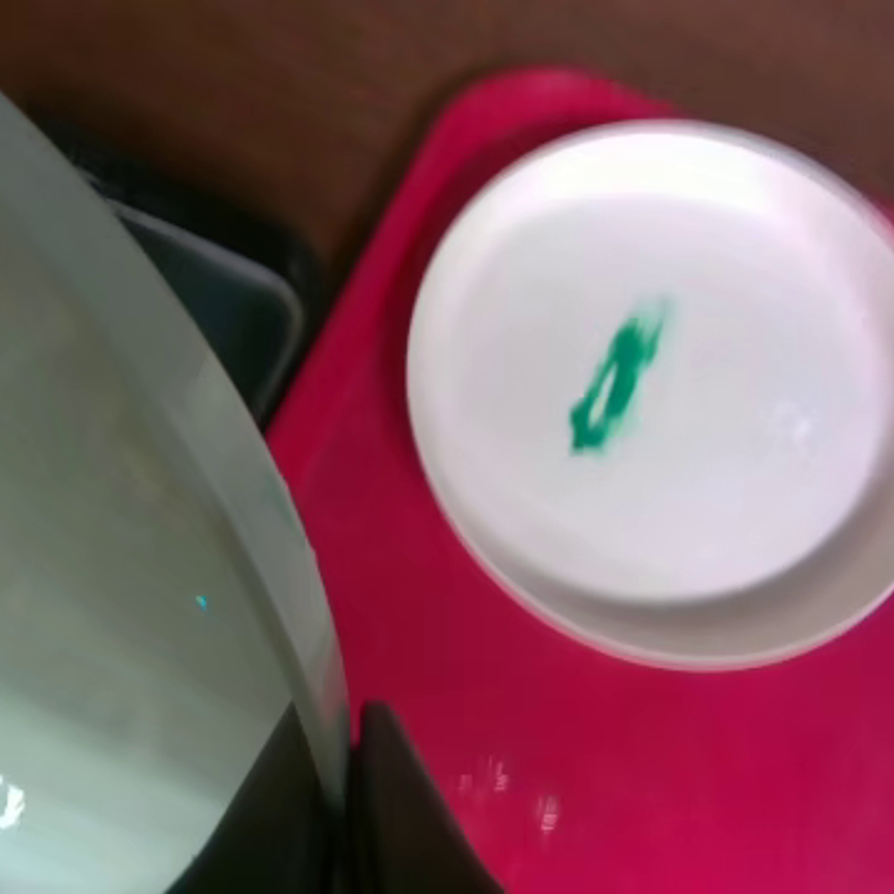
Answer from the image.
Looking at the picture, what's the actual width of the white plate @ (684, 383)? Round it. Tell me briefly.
About 8 inches, judging by the image.
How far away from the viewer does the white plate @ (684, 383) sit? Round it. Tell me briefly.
11 inches.
